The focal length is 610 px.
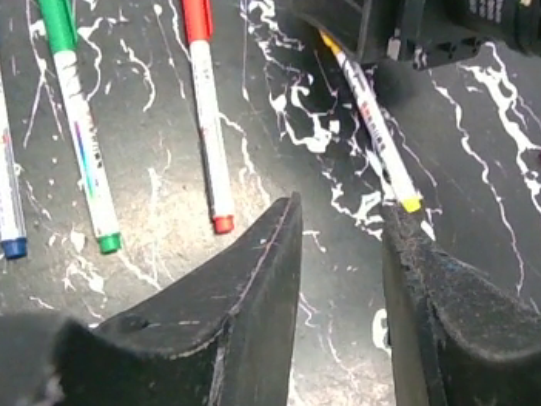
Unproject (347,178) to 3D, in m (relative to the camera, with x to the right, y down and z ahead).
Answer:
(0.043, -0.014, 0.337)

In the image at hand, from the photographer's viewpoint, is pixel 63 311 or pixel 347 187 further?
pixel 347 187

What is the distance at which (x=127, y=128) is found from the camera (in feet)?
1.026

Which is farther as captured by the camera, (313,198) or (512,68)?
(512,68)

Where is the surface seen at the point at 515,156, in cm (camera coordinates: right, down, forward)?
(15.5, -2.9, 36.6)

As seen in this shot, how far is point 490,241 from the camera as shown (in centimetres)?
35.2

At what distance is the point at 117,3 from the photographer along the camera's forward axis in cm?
32.2

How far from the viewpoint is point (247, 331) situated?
0.080 meters

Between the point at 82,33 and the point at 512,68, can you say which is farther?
the point at 512,68

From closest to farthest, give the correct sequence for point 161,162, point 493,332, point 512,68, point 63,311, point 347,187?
point 493,332, point 63,311, point 161,162, point 347,187, point 512,68

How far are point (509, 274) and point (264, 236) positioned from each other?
275 mm

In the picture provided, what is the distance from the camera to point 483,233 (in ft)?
1.154

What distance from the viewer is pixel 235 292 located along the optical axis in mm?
93

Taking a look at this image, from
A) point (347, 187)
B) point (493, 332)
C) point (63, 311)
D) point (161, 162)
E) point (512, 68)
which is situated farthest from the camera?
point (512, 68)

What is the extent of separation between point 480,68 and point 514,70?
2.7 centimetres

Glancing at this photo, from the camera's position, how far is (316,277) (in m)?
0.324

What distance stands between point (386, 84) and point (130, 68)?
145 millimetres

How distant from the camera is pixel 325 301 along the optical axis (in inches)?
12.71

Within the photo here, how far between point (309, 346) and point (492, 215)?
0.136 meters

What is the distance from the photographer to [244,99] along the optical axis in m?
0.330

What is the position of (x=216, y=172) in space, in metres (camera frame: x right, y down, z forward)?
(-0.027, -0.016, 0.313)

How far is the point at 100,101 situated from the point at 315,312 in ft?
0.501
